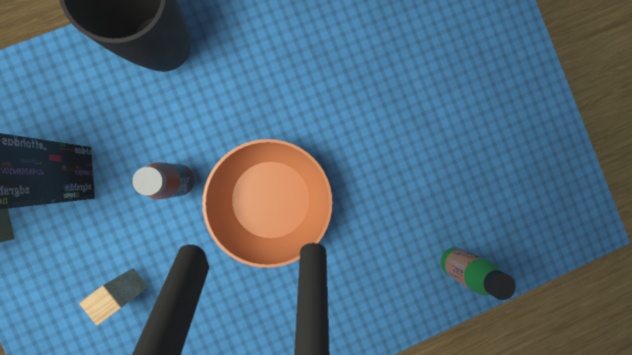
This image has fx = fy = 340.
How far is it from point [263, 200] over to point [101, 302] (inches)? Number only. 8.5
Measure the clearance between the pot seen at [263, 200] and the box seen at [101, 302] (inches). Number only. 4.9
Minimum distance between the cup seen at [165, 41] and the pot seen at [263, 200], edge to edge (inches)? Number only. 5.2
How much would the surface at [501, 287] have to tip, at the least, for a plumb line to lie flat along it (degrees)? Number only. 90
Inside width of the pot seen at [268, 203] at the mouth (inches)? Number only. 5.7
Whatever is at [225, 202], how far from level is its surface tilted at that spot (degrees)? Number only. 63
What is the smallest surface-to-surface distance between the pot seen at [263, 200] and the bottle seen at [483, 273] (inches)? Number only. 7.1
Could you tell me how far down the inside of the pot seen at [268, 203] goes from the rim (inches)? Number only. 2.4
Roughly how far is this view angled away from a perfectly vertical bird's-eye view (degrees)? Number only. 5
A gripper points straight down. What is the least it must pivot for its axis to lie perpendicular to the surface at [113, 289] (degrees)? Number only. 89
